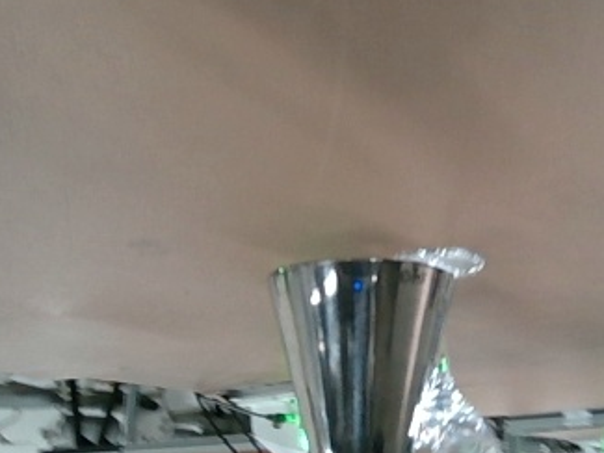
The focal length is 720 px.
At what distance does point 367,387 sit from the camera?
14.2cm

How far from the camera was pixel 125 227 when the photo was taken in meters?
0.428

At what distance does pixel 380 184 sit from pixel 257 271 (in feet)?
0.560

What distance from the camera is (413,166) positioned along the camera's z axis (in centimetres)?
33.9

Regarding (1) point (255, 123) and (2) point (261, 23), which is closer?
(2) point (261, 23)

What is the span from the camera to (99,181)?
0.364 m

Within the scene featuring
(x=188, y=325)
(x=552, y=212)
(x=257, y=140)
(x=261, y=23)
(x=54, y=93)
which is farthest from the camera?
(x=188, y=325)

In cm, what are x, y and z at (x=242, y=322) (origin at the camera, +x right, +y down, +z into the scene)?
(-5.2, 8.7, 66.5)

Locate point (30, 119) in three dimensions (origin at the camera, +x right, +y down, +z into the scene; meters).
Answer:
(-0.107, -0.042, 0.306)

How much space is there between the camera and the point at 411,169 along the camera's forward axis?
1.126 ft

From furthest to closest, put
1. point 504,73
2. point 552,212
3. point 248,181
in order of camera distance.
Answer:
point 552,212 > point 248,181 > point 504,73

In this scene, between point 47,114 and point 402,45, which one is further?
point 47,114

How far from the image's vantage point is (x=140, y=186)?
0.371 meters

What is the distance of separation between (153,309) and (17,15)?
0.398 meters

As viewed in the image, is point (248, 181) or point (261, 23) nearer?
point (261, 23)

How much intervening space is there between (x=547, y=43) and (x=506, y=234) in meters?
0.204

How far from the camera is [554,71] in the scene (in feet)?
0.845

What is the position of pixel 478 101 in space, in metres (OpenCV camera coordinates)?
(0.070, -0.050, 0.280)

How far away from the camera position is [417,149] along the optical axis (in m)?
0.323

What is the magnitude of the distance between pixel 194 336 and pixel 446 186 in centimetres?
42.8

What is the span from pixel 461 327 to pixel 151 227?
0.367 metres

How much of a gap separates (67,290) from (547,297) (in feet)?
1.224

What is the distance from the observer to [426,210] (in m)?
0.394
